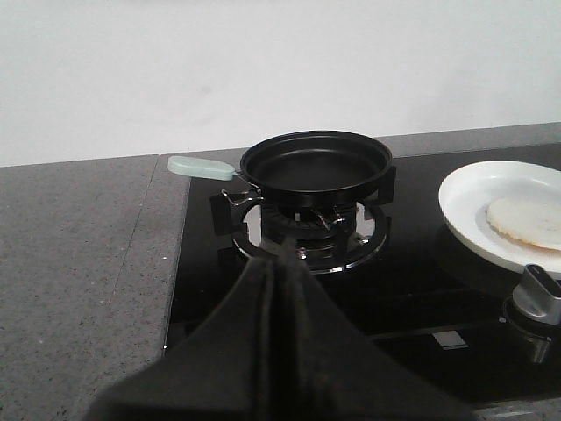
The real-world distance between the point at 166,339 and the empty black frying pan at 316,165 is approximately 26.1 cm.
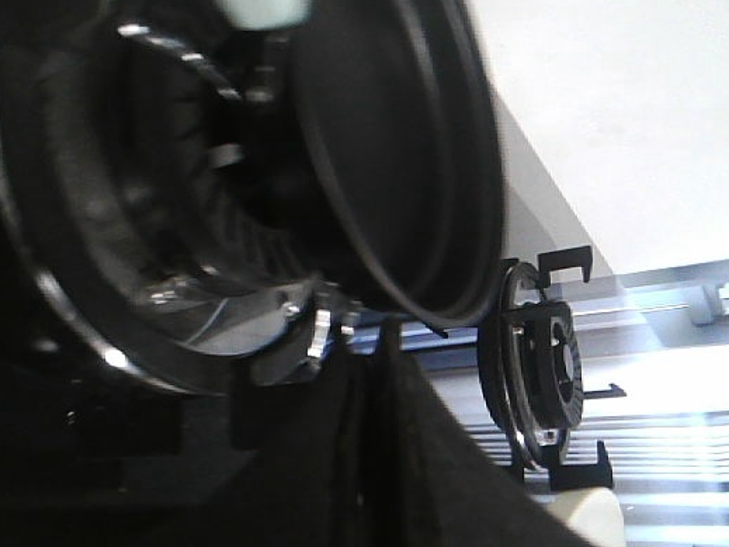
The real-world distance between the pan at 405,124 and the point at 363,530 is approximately 22.8 cm.
